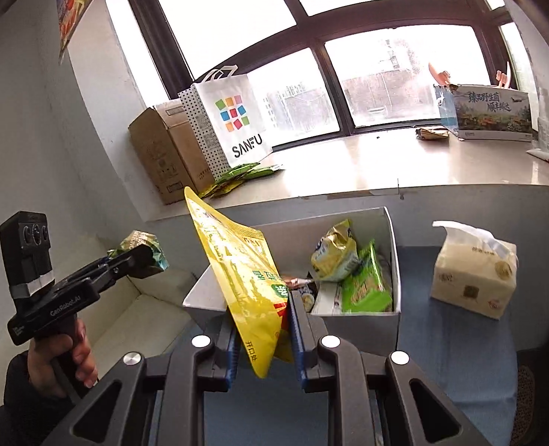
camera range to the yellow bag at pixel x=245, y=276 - 104 millimeters.
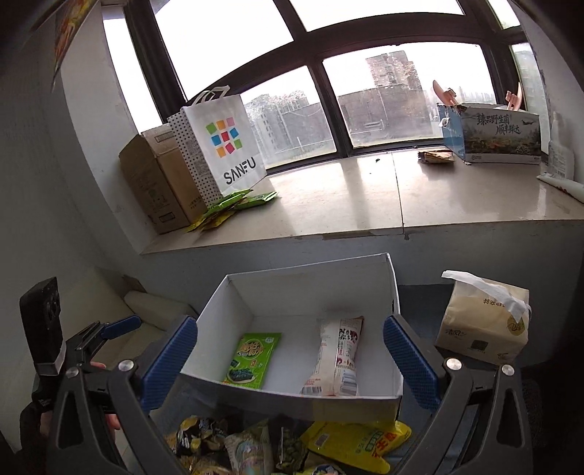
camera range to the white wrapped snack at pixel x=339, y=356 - 267 millimeters.
